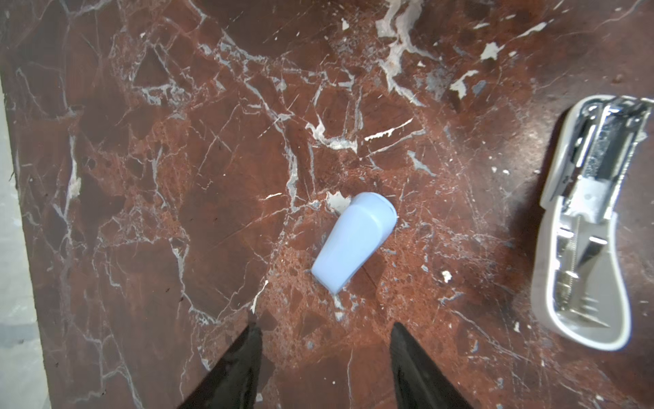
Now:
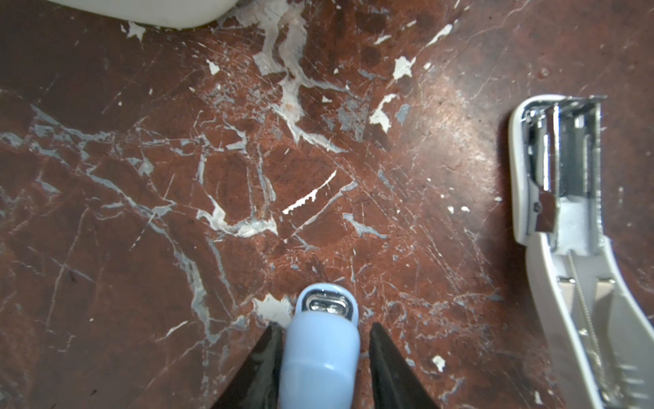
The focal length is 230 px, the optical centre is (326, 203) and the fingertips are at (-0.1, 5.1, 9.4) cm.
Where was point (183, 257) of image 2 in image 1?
[289, 151]
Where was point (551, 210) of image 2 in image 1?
[574, 181]
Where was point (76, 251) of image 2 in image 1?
[225, 130]
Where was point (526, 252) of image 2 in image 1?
[544, 214]
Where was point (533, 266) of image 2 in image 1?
[545, 222]
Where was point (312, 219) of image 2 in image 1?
[384, 149]
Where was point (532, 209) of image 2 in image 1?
[562, 181]
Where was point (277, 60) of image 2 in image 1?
[393, 27]
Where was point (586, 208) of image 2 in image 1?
[607, 188]
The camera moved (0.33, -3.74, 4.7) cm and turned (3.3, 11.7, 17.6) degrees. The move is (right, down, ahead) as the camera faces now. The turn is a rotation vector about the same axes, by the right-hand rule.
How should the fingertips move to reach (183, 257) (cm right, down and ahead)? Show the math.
Match in image 1: (289, 151)
Lens distortion: small, but non-square pixels can throw off triangulation
Depth ~ 11.7 cm
Right of the camera = (x - centre x) * depth / focal length = (183 - 326) * 11.7 / 230 = -7.3 cm
Down from the camera = (y - centre y) * depth / focal length = (257 - 203) * 11.7 / 230 = 2.7 cm
Offset = (right, down, depth) - fingertips = (-7.3, 2.7, 11.7) - (-0.1, 5.1, 9.4) = (-7.2, -2.4, 2.3) cm
If I closed now, would that point be between the fingertips? no
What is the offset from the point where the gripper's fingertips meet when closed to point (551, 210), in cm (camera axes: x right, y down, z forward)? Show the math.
Match in image 1: (574, 181)
Lens distortion: small
Corrected for the turn = (574, 181) rotated by (-3.3, -11.7, -17.6) degrees = (476, 142)
Disparity in x = 476 - 551 = -75 px
Pixels from centre = 476 - 326 = 150 px
Depth = (focal length * move right - pixels from centre * move ahead) / disparity = (230 * 0.33 - 150 * 4.7) / (-75) = (75.9 - 705) / (-75) = -629.1 / (-75) = 8.4 cm
Right of the camera = (x - centre x) * depth / focal length = (551 - 326) * 8.4 / 230 = 8.2 cm
Down from the camera = (y - centre y) * depth / focal length = (210 - 203) * 8.4 / 230 = 0.3 cm
Offset = (right, down, depth) - fingertips = (8.2, 0.3, 8.4) - (-0.1, 5.1, 9.4) = (8.3, -4.8, -1.0) cm
If I closed now, would that point be between the fingertips? no
